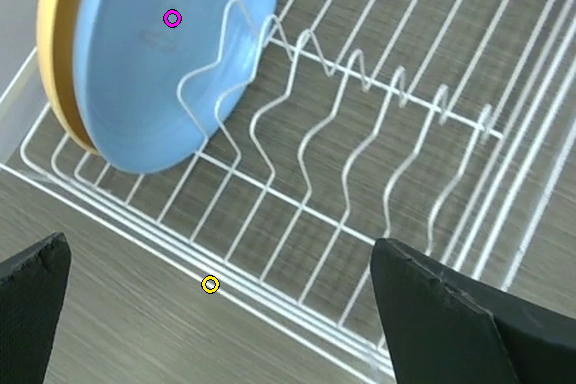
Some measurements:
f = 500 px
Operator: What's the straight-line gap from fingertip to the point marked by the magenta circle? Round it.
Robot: 0.21 meters.
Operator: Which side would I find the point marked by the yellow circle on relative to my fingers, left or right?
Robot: Left.
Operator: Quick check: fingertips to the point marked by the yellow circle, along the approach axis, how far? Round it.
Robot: 0.10 meters.
